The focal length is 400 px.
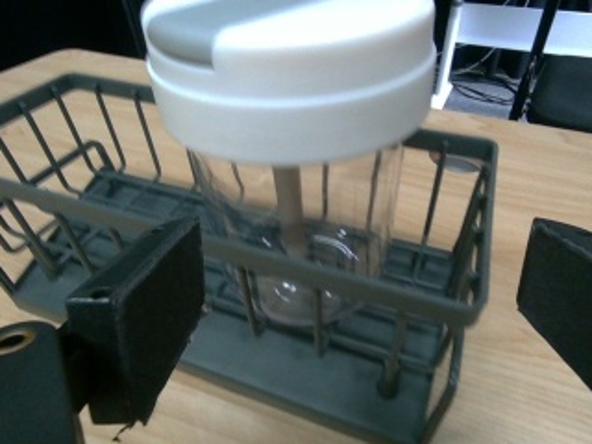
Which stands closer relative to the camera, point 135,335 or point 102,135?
point 135,335

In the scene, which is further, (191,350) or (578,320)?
(191,350)

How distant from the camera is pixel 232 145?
0.098m

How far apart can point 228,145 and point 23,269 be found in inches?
8.94

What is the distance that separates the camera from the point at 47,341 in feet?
0.203

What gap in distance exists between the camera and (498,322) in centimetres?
21.3

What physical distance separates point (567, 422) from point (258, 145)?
18.7 centimetres

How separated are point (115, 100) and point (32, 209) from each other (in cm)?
18.0

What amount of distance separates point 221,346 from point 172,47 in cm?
14.3

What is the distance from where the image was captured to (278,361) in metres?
0.187

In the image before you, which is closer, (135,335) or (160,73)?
(135,335)

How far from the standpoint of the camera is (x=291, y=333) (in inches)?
7.55

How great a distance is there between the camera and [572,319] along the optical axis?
0.242 feet

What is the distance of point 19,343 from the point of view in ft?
0.207

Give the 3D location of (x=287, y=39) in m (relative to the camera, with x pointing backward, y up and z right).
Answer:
(-0.084, 0.038, -0.002)

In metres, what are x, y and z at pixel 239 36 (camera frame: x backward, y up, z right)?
(-0.086, 0.040, -0.012)

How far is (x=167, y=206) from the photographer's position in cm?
25.1
